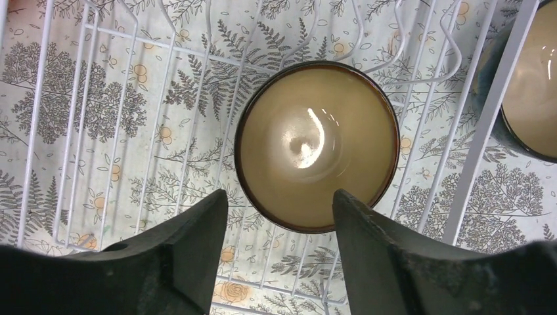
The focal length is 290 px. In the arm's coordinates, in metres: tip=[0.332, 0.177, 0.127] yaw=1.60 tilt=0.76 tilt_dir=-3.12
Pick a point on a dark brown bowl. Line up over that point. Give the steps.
Dark brown bowl: pixel (389, 161)
Going straight down, the gripper lands at: (279, 180)
Offset right in the picture ≈ 0.072 m
Offset up in the picture ≈ 0.013 m
Picture right, in the arm's axes = (cos(yaw), sin(yaw)) = (cos(1.60), sin(1.60)) = (-0.029, 1.000)
Picture up, in the arm's axes = (-sin(yaw), cos(yaw)) = (-1.000, -0.029)
Move = offset right · picture right + offset up · picture up = 0.072 · (-0.029, 1.000) + 0.013 · (-1.000, -0.029) = (-0.015, 0.072) m
Target = tip + move = (0.332, 0.177) + (-0.015, 0.072) = (0.317, 0.249) m
Length of the move = √((-0.015)² + 0.072²) = 0.074 m
Already lined up (within 0.02 m)? 0.074 ≥ 0.02, so no
